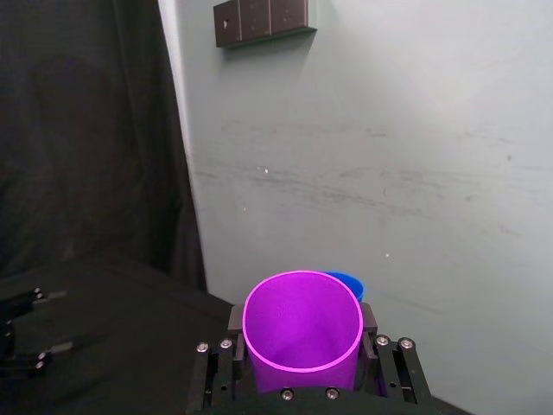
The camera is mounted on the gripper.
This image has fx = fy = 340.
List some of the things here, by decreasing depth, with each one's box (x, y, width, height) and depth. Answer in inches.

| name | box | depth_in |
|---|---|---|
| black curtain | [0, 0, 206, 289] | 32.8 |
| brown wall switch | [213, 0, 29, 47] | 30.2 |
| brown wall switch | [239, 0, 31, 42] | 28.1 |

